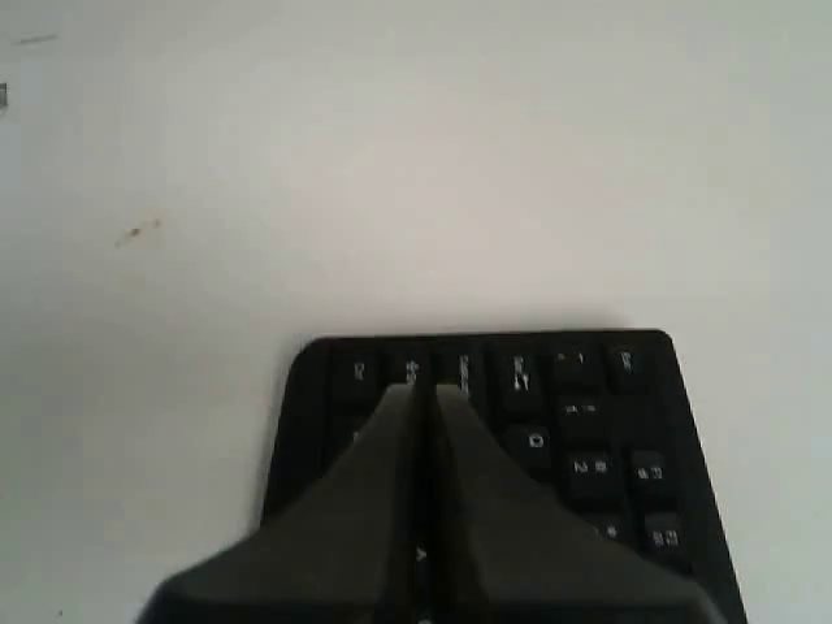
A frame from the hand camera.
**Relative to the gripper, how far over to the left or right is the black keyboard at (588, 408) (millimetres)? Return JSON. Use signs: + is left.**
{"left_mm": -58}

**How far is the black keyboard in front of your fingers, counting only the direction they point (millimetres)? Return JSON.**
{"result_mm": 87}

